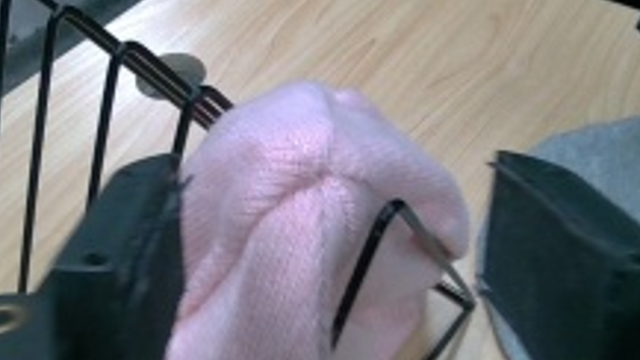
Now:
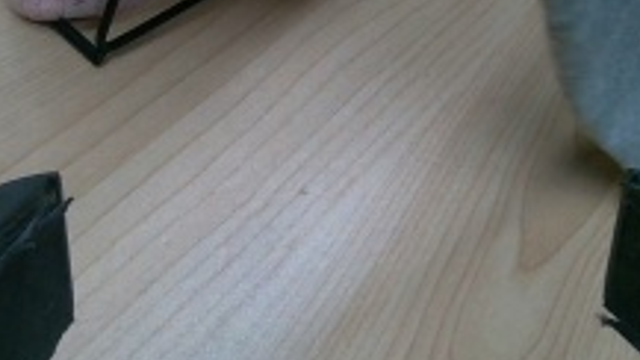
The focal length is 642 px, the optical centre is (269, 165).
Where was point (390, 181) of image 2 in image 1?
out of view
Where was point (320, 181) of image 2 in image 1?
out of view
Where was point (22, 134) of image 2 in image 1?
out of view
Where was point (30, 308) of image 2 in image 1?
on the gripper
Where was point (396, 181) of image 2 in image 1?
out of view
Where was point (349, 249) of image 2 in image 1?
out of view
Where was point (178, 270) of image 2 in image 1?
out of view
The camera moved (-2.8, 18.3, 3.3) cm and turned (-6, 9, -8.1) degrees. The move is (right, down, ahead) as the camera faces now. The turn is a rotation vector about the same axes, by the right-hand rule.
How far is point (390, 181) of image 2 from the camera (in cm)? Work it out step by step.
Match in image 1: out of view, so can't triangulate
Depth ≈ 20.0 cm
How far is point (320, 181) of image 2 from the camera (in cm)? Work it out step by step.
Match in image 1: out of view, so can't triangulate
Depth ≈ 19.6 cm
